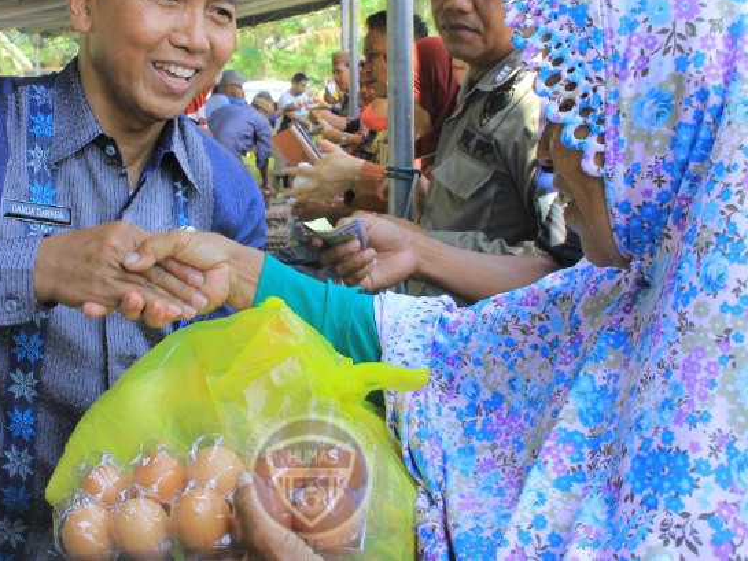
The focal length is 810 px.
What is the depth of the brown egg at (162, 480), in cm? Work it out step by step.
Edge pixels: (142, 459), (177, 494)
True span ≈ 7.6 cm
Span in the image = sqrt((177 - 142)^2 + (494 - 459)^2) = 49 px
Distance from the camera = focal length * true span / span in the image = 810 * 7.6 / 49 = 125.6 cm
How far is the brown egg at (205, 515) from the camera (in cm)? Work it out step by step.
Edge pixels: (201, 485), (201, 553)
True span ≈ 9.4 cm
Span in the image = 553 - 485 = 68 px
Distance from the camera = focal length * true span / span in the image = 810 * 9.4 / 68 = 112.0 cm
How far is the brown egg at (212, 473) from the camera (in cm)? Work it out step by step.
Edge pixels: (191, 457), (239, 478)
True span ≈ 7.8 cm
Span in the image = sqrt((239 - 191)^2 + (478 - 457)^2) = 52 px
Distance from the camera = focal length * true span / span in the image = 810 * 7.8 / 52 = 121.5 cm
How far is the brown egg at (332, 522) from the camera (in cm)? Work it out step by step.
Edge pixels: (293, 517), (363, 517)
True span ≈ 10.0 cm
Span in the image = 363 - 293 = 70 px
Distance from the camera = focal length * true span / span in the image = 810 * 10.0 / 70 = 115.7 cm
